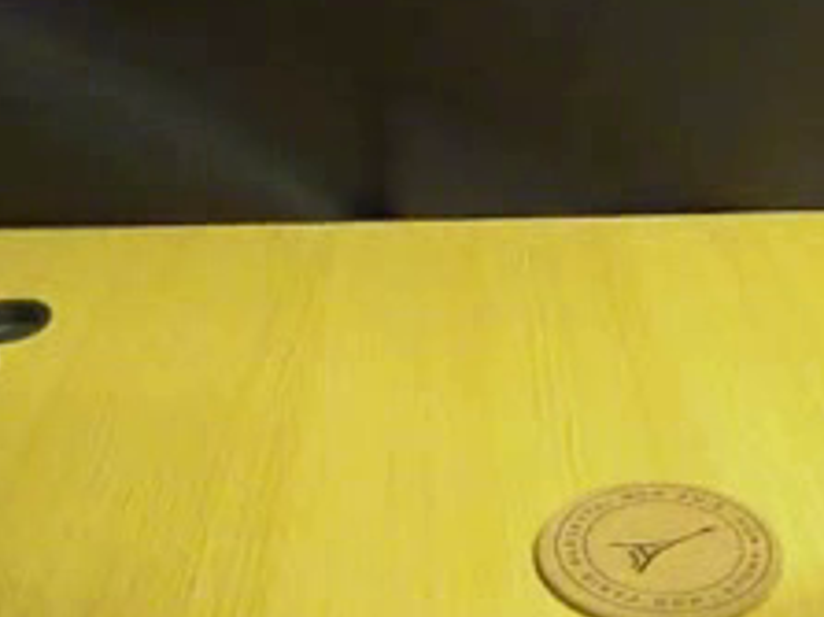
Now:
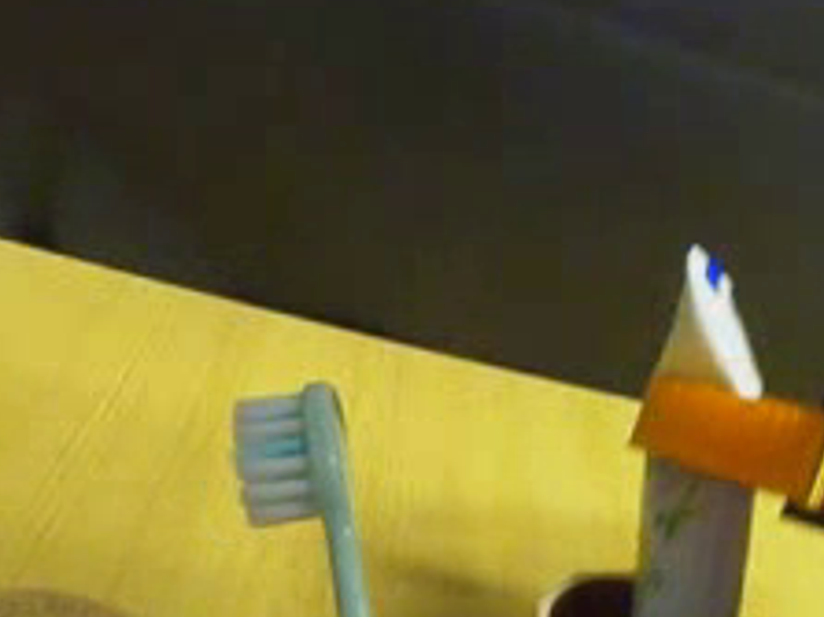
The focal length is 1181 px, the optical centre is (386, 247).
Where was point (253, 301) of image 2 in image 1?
[596, 212]
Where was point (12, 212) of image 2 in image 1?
[346, 195]
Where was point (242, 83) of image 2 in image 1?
[564, 6]
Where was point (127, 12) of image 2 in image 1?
out of view
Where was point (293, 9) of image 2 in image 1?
out of view
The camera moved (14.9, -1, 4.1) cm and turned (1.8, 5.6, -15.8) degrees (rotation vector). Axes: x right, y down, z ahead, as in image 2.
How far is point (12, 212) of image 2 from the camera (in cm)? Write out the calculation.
In image 1: (346, 195)
Lens distortion: too large to triangulate
Depth ≈ 68.6 cm
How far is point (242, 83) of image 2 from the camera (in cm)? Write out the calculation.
In image 1: (564, 6)
Lens distortion: too large to triangulate
Depth ≈ 61.8 cm
